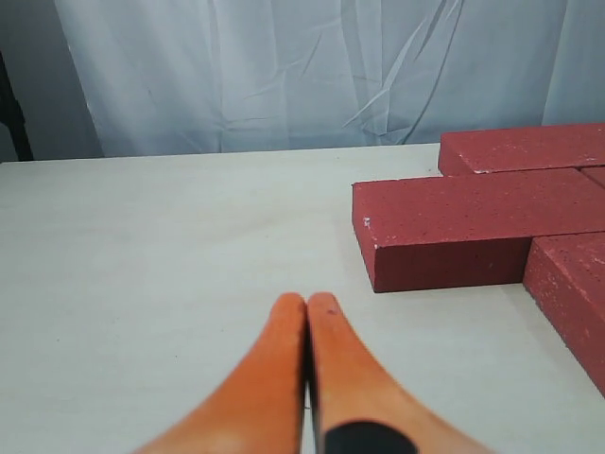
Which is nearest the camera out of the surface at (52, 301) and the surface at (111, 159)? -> the surface at (52, 301)
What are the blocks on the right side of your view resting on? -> The blocks are resting on a pale, flat tabletop.
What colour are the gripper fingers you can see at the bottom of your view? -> Orange
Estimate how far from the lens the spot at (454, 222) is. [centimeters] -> 41 cm
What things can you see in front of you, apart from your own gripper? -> Blocks, a pale table and a hanging sheet
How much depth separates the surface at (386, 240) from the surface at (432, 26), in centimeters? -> 27 cm
